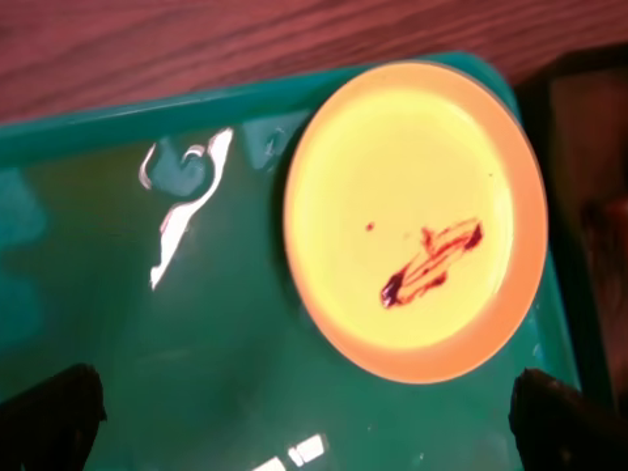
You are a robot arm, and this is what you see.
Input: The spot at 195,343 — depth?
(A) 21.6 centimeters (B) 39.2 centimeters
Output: A
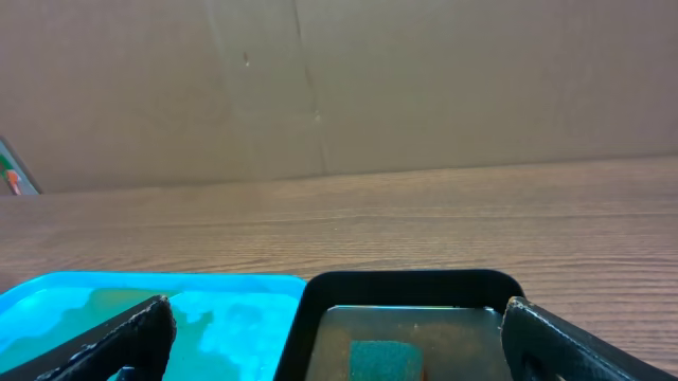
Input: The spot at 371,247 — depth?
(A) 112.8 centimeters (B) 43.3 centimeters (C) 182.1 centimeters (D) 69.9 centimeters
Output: B
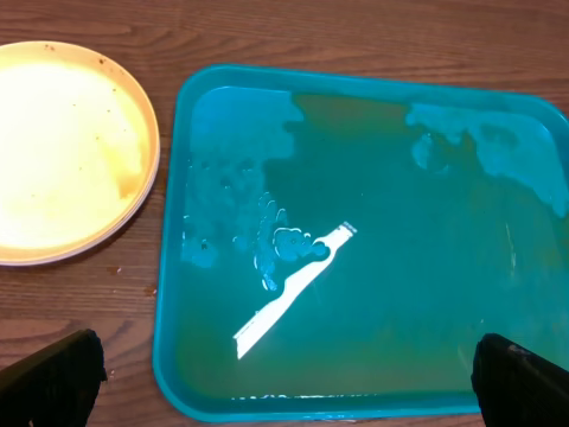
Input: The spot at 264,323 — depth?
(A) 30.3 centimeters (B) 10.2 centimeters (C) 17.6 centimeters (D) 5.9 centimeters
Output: A
